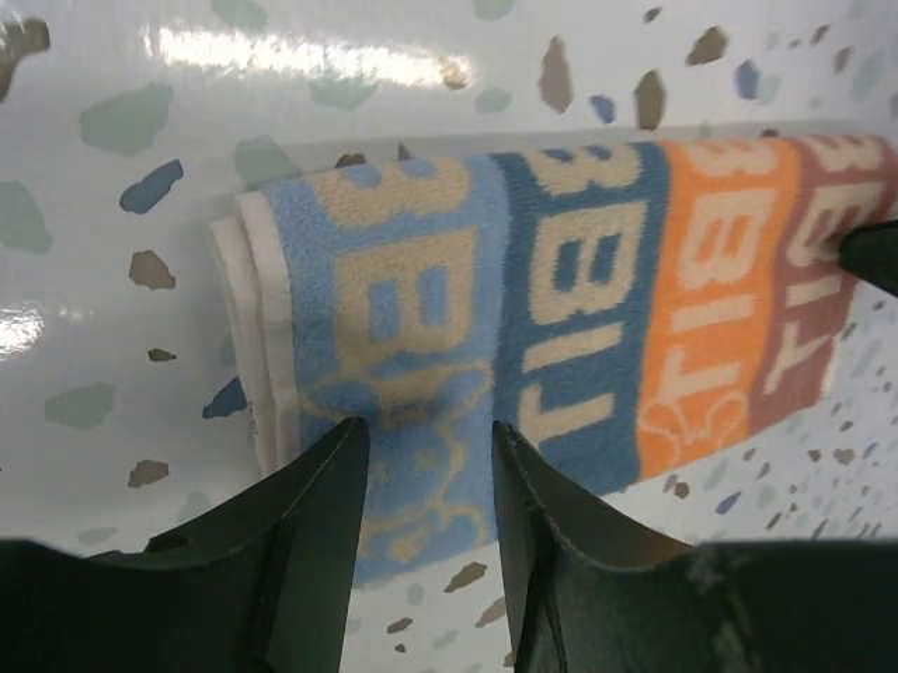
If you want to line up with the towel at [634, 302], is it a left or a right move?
right
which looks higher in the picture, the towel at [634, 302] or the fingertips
the towel at [634, 302]
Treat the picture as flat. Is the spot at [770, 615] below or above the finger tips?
below
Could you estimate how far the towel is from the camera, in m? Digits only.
0.183
